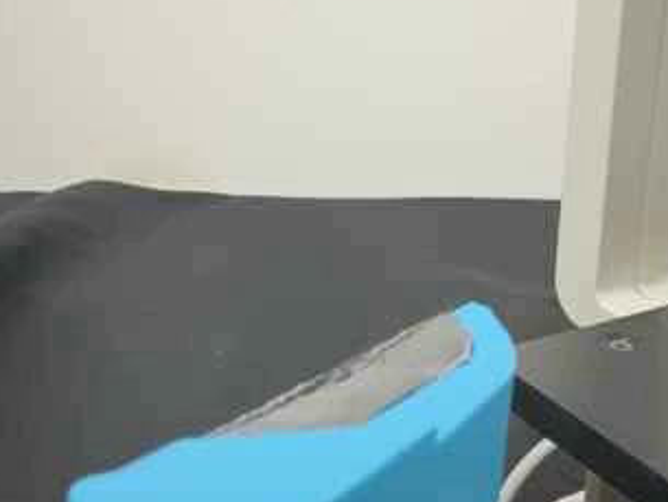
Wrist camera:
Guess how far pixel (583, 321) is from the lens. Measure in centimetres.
34.9
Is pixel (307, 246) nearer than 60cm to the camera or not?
no
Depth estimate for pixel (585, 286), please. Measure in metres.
0.344
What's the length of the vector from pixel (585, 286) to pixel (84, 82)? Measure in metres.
0.720
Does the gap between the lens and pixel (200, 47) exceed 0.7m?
yes
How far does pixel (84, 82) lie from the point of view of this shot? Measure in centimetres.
95.3
